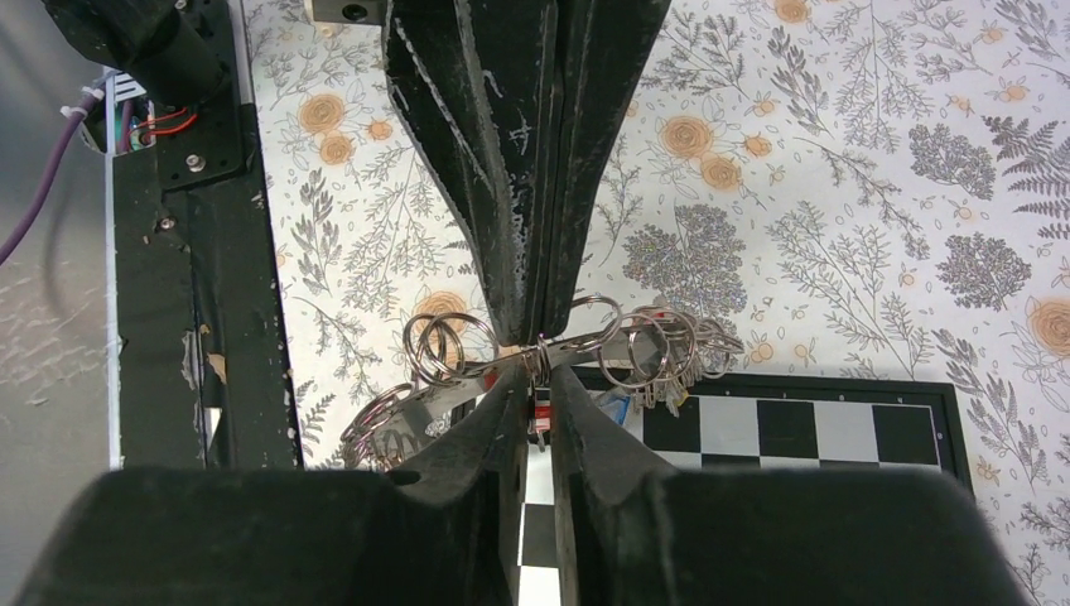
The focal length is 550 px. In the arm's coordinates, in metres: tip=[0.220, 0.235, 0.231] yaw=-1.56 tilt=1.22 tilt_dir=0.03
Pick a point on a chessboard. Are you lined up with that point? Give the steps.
Chessboard: pixel (760, 422)
Going straight down, the gripper lands at: (537, 376)
Gap right in the picture ~ 0.125 m
Gap up in the picture ~ 0.015 m (measured parallel to the ground, though from here the point appears below the landing spot)
Picture right, in the arm's axes = (cos(yaw), sin(yaw)) = (cos(-1.56), sin(-1.56)) = (0.011, -1.000)
Picture up, in the arm's axes = (-sin(yaw), cos(yaw)) = (1.000, 0.011)
Move = gap right * picture right + gap up * picture up = 0.125 * (0.011, -1.000) + 0.015 * (1.000, 0.011) = (0.016, -0.125) m
Target = tip + move = (0.220, 0.235) + (0.016, -0.125) = (0.236, 0.110) m
Distance to move = sqrt(0.016**2 + (-0.125)**2) = 0.126 m
Lined up (within 0.02 m)? 0.126 >= 0.02, so no
